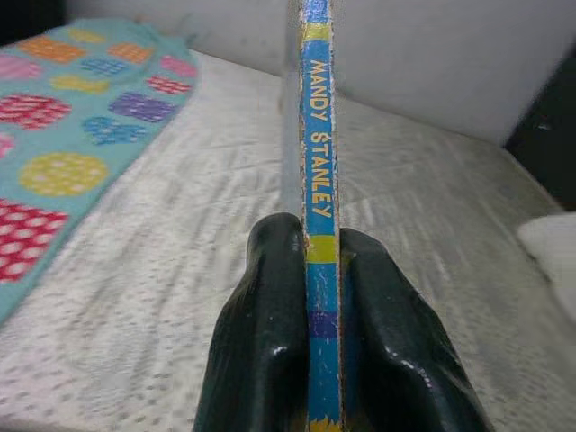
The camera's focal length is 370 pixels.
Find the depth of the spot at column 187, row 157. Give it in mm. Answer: about 796 mm
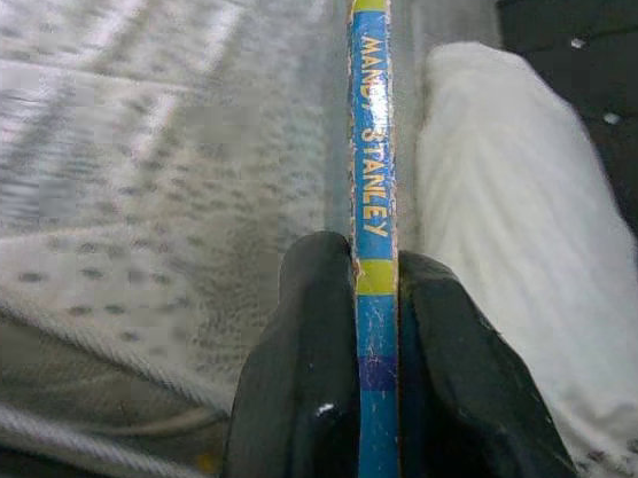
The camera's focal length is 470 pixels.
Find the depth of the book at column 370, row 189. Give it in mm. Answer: about 88 mm
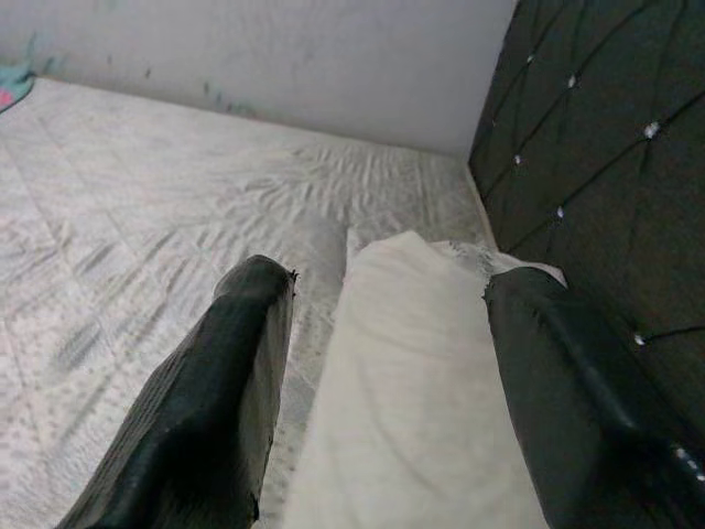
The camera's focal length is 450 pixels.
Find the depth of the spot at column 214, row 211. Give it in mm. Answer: about 921 mm
